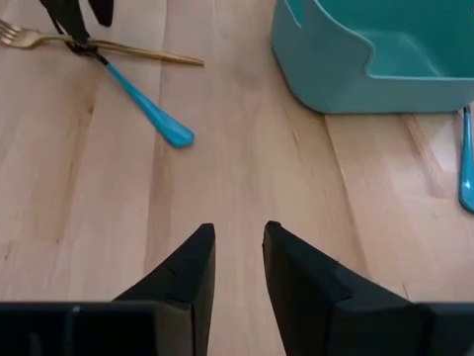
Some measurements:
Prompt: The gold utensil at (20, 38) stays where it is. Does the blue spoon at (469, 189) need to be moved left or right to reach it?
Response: left

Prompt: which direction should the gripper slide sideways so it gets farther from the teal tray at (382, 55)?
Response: left

